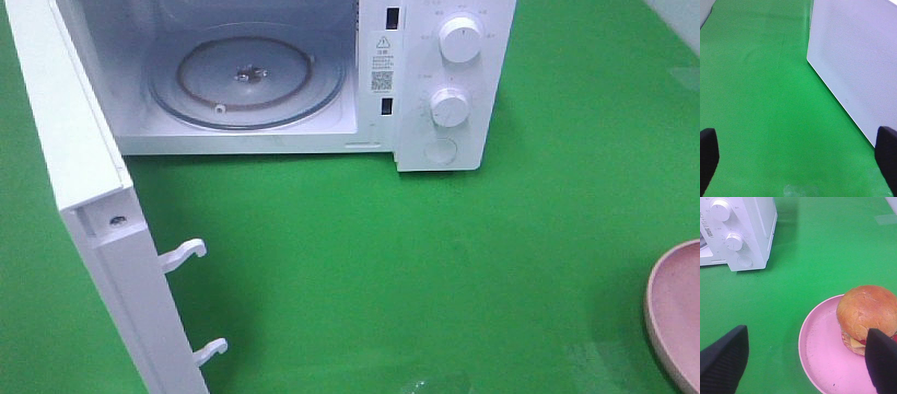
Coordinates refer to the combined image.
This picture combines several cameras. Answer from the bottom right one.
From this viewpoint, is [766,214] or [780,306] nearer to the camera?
[780,306]

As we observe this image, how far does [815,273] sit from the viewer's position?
523 mm

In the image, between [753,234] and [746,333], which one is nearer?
[746,333]

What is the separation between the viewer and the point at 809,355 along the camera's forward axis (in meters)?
0.363

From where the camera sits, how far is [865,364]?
339mm

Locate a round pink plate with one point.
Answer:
(820, 355)

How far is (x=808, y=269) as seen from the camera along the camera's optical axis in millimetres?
537

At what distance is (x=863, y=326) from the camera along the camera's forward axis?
0.950 feet

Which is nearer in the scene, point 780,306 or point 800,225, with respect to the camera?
point 780,306

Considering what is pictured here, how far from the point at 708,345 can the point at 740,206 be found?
0.938ft

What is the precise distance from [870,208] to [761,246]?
0.432 metres

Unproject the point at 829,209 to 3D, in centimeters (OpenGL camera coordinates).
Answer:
(11.4, 31.2, -73.5)

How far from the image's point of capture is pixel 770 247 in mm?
581

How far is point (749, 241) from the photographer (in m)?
0.479

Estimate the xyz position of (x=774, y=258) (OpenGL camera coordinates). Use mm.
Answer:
(-69, 107, -589)

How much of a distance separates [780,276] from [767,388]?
275 mm

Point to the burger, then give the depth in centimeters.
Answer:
(868, 312), 29.1 centimeters

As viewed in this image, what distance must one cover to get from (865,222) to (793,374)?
523 mm

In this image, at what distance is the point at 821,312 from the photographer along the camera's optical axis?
1.342 feet
